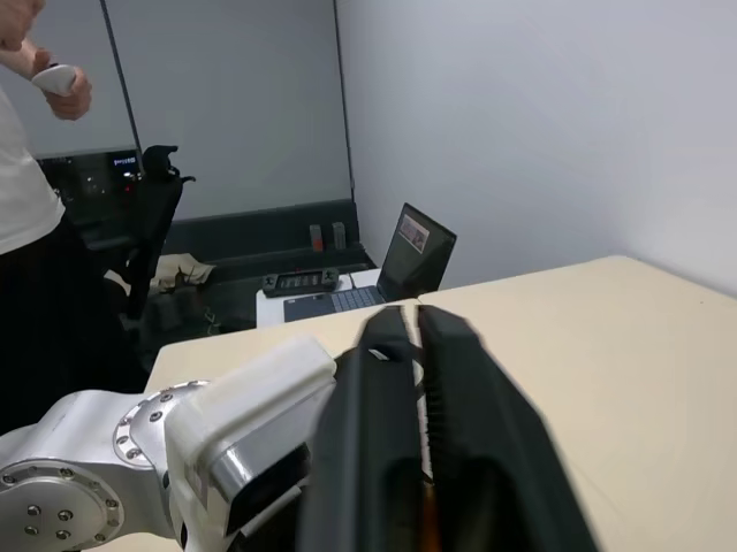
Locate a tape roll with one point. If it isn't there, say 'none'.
none

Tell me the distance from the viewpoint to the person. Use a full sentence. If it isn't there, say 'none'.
The person has a depth from the camera of 32 inches.

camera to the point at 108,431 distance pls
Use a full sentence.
The depth of the point at 108,431 is 7 inches.

